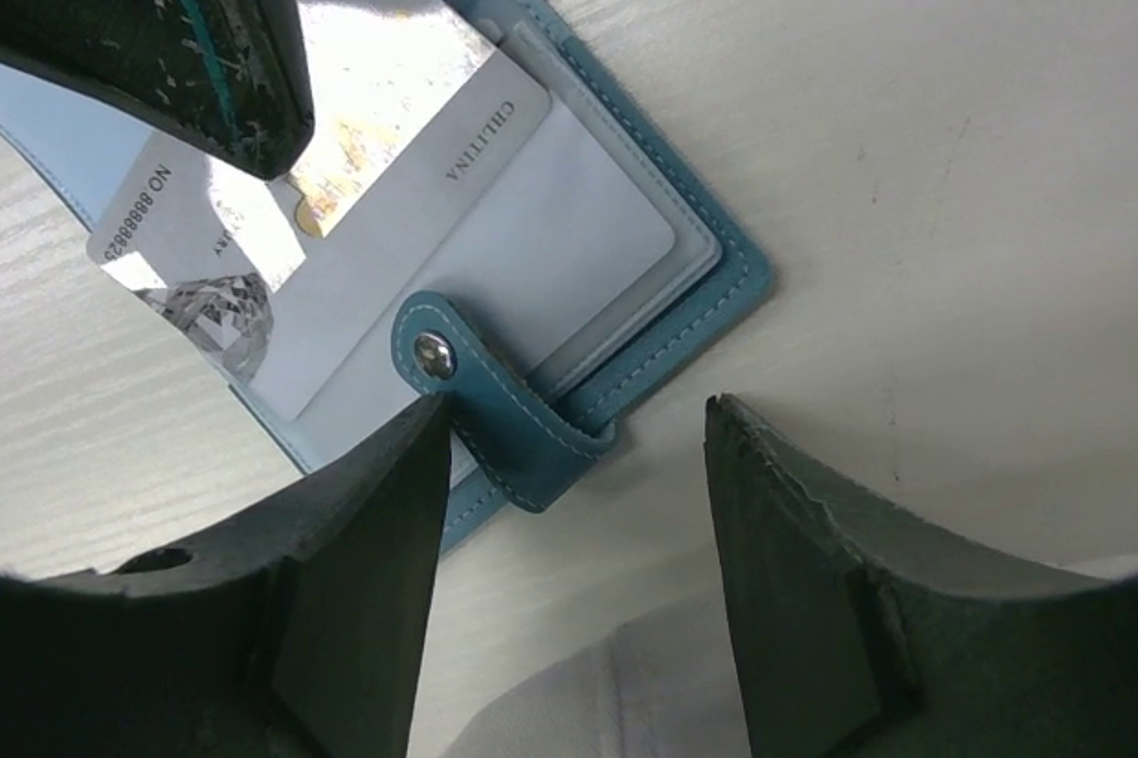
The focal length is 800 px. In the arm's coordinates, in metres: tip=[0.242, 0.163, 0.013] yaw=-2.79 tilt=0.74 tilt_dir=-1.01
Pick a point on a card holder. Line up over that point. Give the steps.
Card holder: at (540, 408)
Where the gripper would land: (574, 409)
Error right in the image ≈ -0.006 m
Error up in the image ≈ 0.001 m
Image right, in the arm's axes = (cos(yaw), sin(yaw)) = (cos(-2.79), sin(-2.79)) = (-0.939, -0.344)
Image up, in the arm's axes = (-sin(yaw), cos(yaw)) = (0.344, -0.939)
Move = error right × image right + error up × image up = -0.006 × (-0.939, -0.344) + 0.001 × (0.344, -0.939) = (0.006, 0.001) m
New position = tip + move = (0.242, 0.163) + (0.006, 0.001) = (0.248, 0.164) m
Distance to move = √(0.006² + 0.001²) = 0.006 m
Lined up before moving (within 0.02 m)? 0.006 < 0.02, so yes
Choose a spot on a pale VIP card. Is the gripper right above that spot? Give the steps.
Pale VIP card: at (270, 263)
Where the gripper would land: (574, 409)
Error right in the image ≈ -0.061 m
Error up in the image ≈ 0.026 m
Image right, in the arm's axes = (cos(yaw), sin(yaw)) = (cos(-2.79), sin(-2.79)) = (-0.939, -0.344)
Image up, in the arm's axes = (-sin(yaw), cos(yaw)) = (0.344, -0.939)
Move = error right × image right + error up × image up = -0.061 × (-0.939, -0.344) + 0.026 × (0.344, -0.939) = (0.066, -0.003) m
New position = tip + move = (0.242, 0.163) + (0.066, -0.003) = (0.308, 0.160) m
Distance to move = √(0.066² + (-0.003)²) = 0.066 m
Lined up (within 0.02 m)? 0.066 ≥ 0.02, so no
